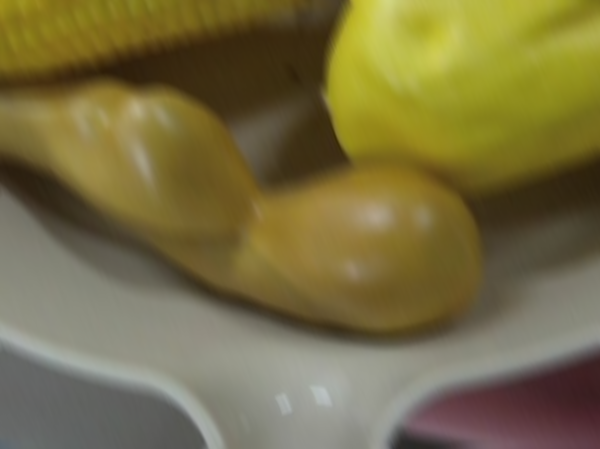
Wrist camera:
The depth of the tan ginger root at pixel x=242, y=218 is 5.7 in.
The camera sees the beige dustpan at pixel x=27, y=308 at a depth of 5.3 in.
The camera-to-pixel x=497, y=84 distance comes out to 4.8 in.
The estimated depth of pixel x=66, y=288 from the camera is 5.8 in.
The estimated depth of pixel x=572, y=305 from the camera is 5.2 in.
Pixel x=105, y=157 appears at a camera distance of 5.6 in.
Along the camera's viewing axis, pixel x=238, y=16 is 5.9 in out.
